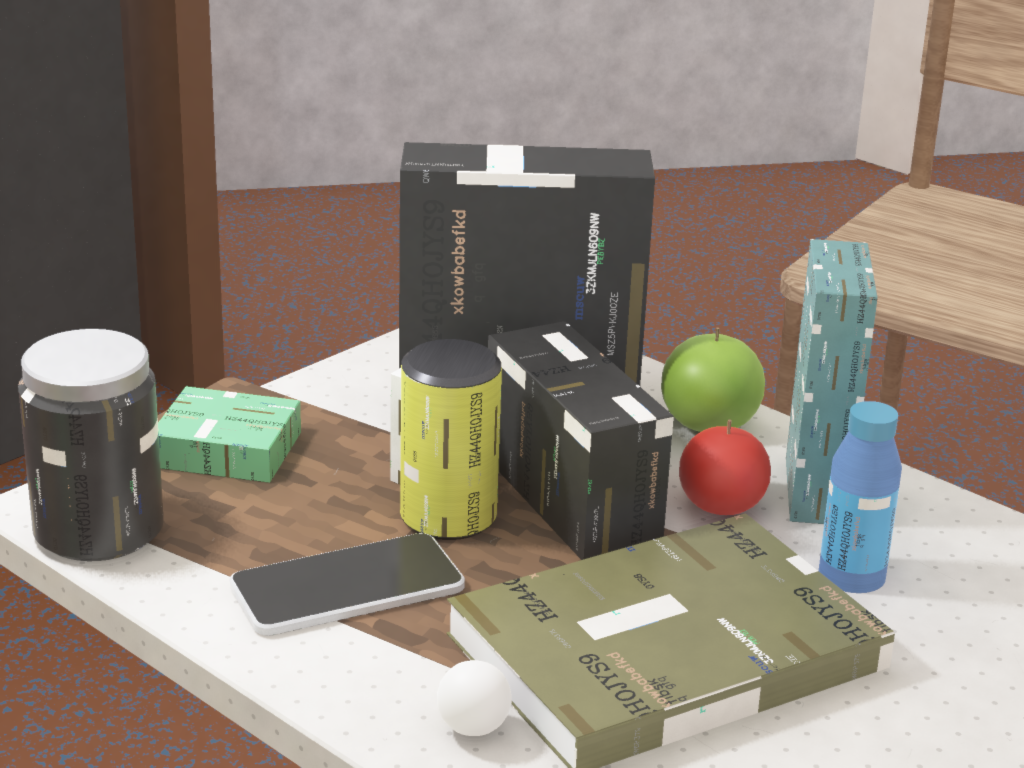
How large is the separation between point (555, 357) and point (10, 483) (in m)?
1.59

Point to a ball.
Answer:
[474,698]

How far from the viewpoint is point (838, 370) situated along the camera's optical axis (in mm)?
1257

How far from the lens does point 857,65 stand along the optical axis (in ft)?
12.72

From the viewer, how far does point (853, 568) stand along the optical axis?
4.029 feet

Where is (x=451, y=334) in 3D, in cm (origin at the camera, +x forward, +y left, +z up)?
(138.2, 4.4, 3.6)

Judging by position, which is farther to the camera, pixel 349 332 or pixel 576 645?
pixel 349 332

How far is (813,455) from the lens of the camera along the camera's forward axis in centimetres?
128.7

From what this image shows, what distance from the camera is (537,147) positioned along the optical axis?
1.37 m

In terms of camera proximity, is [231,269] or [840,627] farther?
[231,269]

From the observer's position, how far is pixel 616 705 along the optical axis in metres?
1.08

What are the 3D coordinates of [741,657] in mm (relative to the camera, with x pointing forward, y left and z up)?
(1123, -136, -162)

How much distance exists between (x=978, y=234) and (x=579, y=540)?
4.365ft

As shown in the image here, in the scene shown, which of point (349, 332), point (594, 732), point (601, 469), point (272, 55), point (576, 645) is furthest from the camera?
point (272, 55)

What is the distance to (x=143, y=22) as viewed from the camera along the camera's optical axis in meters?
2.70

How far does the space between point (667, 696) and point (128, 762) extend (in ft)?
4.00

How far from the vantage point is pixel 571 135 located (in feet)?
12.51

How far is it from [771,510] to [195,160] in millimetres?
1623

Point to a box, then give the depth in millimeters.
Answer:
[228, 434], 1339 millimeters
